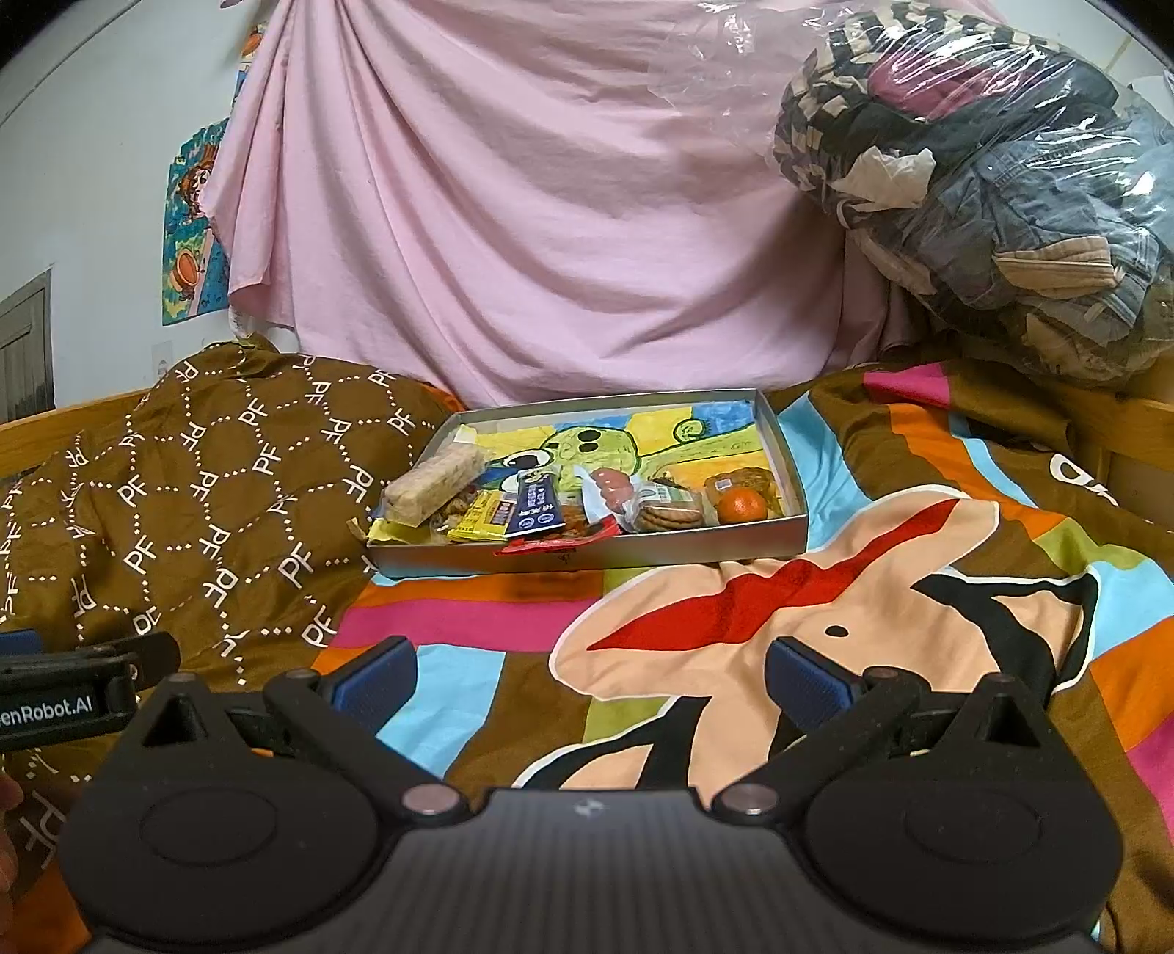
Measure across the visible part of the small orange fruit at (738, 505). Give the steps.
Real size ≈ 3.7 cm
Edge pixels: (716, 505), (767, 505)
Size in pixels = 767 − 716 = 51 px
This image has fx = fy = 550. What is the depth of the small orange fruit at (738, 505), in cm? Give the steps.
Distance = focal length × real size ÷ size in pixels = 550 × 3.7 ÷ 51 = 39.9 cm
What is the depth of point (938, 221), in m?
0.379
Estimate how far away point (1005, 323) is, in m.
0.395
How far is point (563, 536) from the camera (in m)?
0.386
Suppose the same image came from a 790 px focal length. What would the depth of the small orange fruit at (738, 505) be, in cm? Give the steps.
Distance = focal length × real size ÷ size in pixels = 790 × 3.7 ÷ 51 = 57.3 cm
